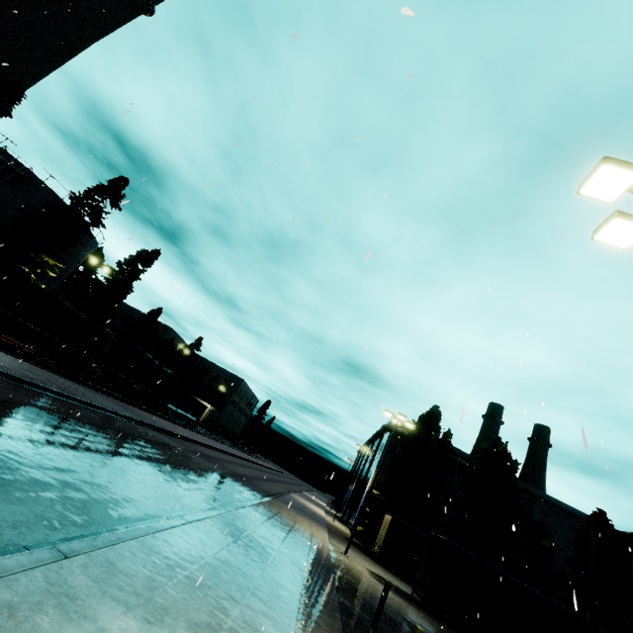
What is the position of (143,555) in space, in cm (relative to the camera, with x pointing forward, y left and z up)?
(618, 337, -466)

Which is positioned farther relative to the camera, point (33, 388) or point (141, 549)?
point (33, 388)

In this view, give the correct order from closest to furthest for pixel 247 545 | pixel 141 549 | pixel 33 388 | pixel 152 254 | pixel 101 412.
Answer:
pixel 141 549
pixel 247 545
pixel 33 388
pixel 101 412
pixel 152 254

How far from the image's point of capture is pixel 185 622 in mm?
4980

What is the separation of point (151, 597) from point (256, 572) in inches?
177

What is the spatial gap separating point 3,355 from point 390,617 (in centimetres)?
2372

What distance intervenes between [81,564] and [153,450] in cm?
1522

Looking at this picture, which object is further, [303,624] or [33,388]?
[33,388]

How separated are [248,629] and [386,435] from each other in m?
50.5

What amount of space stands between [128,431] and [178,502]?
33.2 feet

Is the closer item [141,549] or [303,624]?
[141,549]

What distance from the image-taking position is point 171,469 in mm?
16344

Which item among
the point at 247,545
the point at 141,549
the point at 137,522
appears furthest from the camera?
the point at 247,545

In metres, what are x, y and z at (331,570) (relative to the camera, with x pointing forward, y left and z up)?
(13.94, -0.68, -11.17)

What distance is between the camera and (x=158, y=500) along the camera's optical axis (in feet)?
34.9

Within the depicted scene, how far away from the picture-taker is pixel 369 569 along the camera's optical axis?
834 inches

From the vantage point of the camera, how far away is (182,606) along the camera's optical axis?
17.5 feet

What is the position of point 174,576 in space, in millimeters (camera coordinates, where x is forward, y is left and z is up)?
(6098, 2734, -5002)

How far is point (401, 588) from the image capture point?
20844 mm

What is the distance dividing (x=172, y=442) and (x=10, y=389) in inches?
581

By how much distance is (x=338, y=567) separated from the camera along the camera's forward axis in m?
16.7

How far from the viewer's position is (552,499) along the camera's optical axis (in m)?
41.4

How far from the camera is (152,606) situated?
4.89 m
